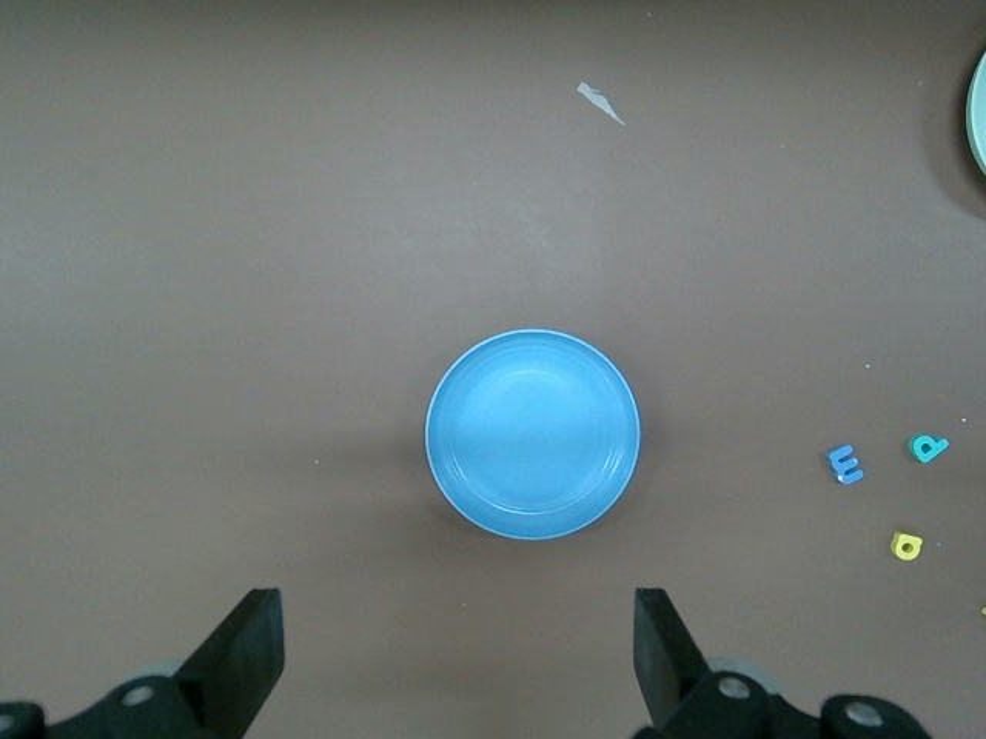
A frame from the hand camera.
**The blue plate at (x=532, y=430): still ahead of the fingertips after they advance 60cm in the direction they face? Write 1 for yes and 0 for no.**
0

**The blue plate at (x=532, y=430), relative to the gripper: left side or right side?**
right

